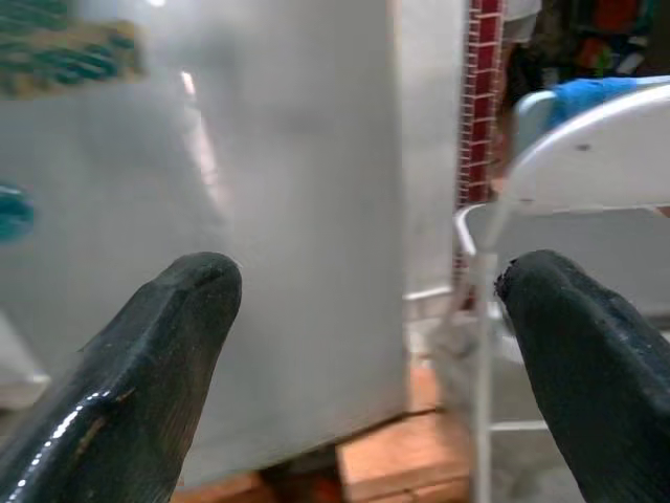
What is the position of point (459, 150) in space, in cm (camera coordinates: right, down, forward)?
(27.5, -21.1, 92.6)

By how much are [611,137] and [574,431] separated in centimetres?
40.5

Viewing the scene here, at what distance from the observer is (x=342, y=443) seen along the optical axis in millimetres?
713

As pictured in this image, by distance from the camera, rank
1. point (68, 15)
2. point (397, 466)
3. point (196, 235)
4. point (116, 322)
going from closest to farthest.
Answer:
point (116, 322), point (68, 15), point (196, 235), point (397, 466)

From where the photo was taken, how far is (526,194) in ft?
1.530

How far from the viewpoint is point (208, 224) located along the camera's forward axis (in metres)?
0.431

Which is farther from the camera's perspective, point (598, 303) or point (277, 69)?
point (277, 69)

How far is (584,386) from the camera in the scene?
71 mm

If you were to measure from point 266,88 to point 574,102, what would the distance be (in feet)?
1.959

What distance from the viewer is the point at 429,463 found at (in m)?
0.684

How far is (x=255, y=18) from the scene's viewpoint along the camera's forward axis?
35.3cm

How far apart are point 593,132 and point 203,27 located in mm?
357

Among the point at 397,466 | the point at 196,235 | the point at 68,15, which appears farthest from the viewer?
the point at 397,466

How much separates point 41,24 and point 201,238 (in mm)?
215

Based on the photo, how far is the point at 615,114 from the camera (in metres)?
0.370

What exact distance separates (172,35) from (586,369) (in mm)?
372

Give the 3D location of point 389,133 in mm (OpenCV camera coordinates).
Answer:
(59, -120, 449)

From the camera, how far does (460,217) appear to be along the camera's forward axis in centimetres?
83.0

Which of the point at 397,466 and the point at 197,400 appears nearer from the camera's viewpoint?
the point at 197,400

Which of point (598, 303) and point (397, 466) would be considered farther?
point (397, 466)

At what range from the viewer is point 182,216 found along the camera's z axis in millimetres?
418

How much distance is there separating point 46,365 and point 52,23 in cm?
35.2

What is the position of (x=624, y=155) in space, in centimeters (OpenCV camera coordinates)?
(28.4, -8.8, 40.8)
